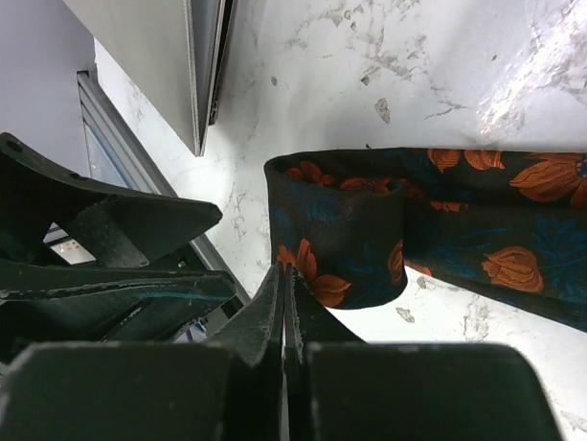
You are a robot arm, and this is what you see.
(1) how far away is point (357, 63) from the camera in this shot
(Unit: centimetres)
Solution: 16.6 cm.
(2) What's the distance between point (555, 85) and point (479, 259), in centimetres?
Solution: 6.2 cm.
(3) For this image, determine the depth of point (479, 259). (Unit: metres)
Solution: 0.138 m.
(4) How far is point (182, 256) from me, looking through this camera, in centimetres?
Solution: 38.5 cm.
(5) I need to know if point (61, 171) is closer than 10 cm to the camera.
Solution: No.
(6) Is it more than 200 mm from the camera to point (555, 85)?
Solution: No.
